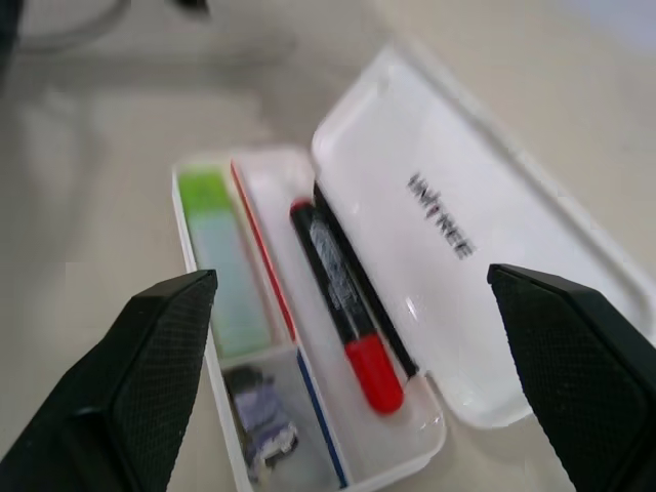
**Question:** For this image, determine the depth of point (x=333, y=401). No need to be exact. Don't use digits.
**Answer:** Seventeen centimetres

**Question:** Distance of point (x=373, y=107) from the lens? No need to be exact. Don't use digits.
**Answer:** Twenty-three centimetres

**Question:** Is point (x=507, y=281) nearer than 20 centimetres to the camera or not? Write 1 for yes and 0 for no.
**Answer:** 1

**Question:** which is deeper point (x=252, y=209) or point (x=264, y=456)
**Answer:** Point (x=252, y=209)

**Question:** Tell me how far into the scene point (x=368, y=376) sits, measured from the camera. No need to be exact. Don't use digits.
**Answer:** Seventeen centimetres

**Question:** What's the camera's distance to point (x=375, y=396)? No need to be exact. Don't use digits.
**Answer:** Seventeen centimetres

**Question:** distance point (x=507, y=281) and point (x=368, y=376)
No need to be exact. Don't use digits.
**Answer:** Nine centimetres

**Question:** In three-dimensional space, how far apart are point (x=333, y=401) and point (x=264, y=456)? No need to be exact. Don't use digits.
**Answer:** Four centimetres

